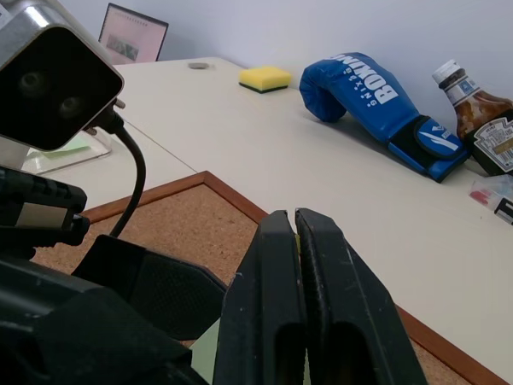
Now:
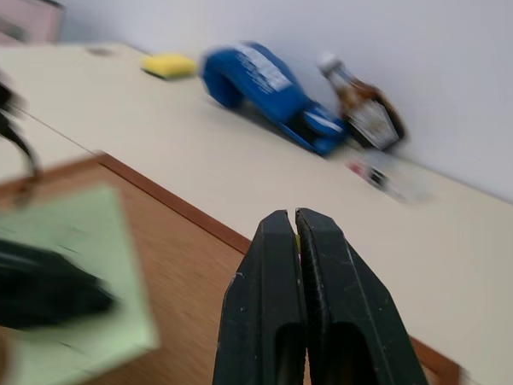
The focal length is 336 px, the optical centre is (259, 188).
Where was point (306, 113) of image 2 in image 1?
[416, 129]
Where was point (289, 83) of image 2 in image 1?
[395, 94]
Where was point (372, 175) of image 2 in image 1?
[501, 205]
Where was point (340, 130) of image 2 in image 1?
[456, 149]
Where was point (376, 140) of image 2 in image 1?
[505, 162]
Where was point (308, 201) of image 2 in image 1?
[425, 236]
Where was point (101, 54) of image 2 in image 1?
[200, 68]
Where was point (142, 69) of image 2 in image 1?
[239, 83]
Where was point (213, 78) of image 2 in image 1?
[312, 90]
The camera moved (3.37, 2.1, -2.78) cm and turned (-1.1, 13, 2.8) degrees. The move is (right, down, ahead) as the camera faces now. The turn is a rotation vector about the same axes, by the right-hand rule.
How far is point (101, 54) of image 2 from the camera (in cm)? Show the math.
Same point in image 1: (200, 68)
Lens distortion: small
Corrected for the turn = (200, 68) rotated by (1.1, -13, -2.8) degrees = (109, 57)
Parallax in x = 109 - 101 = 8 px, too small to triangulate
Depth by eye ≈ 77.6 cm
